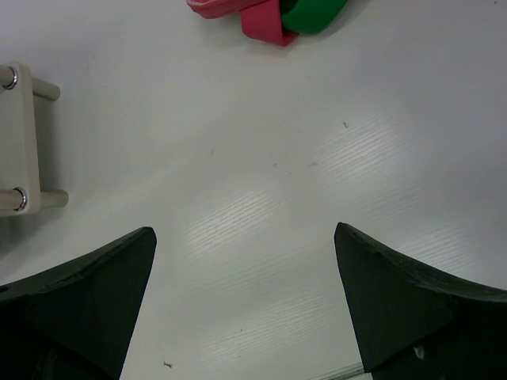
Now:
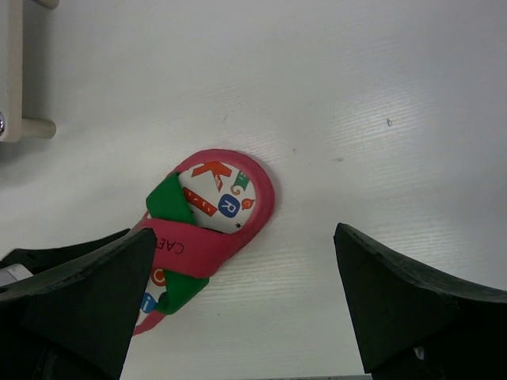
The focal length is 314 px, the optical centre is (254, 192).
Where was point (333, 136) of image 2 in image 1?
[304, 146]
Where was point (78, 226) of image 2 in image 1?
hidden
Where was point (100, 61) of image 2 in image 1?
[99, 131]
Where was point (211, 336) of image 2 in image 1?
[238, 354]
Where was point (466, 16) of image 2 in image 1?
[380, 32]
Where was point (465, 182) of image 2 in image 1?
[420, 156]
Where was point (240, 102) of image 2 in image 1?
[221, 137]
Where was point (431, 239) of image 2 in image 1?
[408, 211]
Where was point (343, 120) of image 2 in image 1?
[308, 131]
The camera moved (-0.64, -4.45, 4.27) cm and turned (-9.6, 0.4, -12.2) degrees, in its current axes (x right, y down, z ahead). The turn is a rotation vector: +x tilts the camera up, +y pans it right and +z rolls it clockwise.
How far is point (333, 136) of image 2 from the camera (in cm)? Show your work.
Same point in image 1: (304, 146)
Lens distortion: small
With the camera's turn undone = (304, 146) rotated by (9.6, -0.4, 12.2) degrees = (318, 103)
Parallax in y = 103 − 136 = -33 px
Pixels from centre = 103 − 192 = -89 px
Depth = (focal length × move down − pixels from centre × move ahead) / parallax = (314 × (-4.45) − (-89) × 4.27) / (-33) = (-1397.3 − (-380.03)) / (-33) = -1017.27 / (-33) = 30.8 cm
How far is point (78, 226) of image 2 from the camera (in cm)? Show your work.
Same point in image 1: hidden, so can't triangulate
Depth ≈ 39.8 cm
